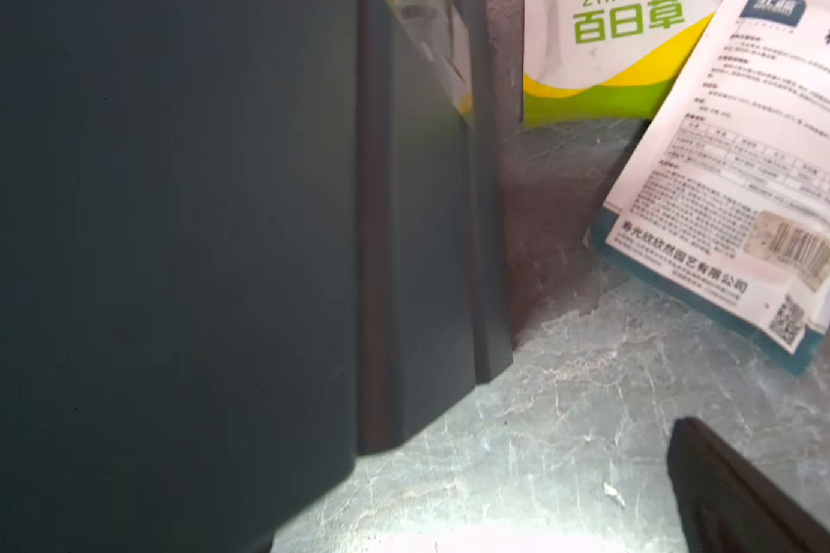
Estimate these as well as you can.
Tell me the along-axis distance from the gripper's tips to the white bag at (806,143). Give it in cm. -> 11.6 cm.
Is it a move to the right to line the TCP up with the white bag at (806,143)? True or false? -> True.
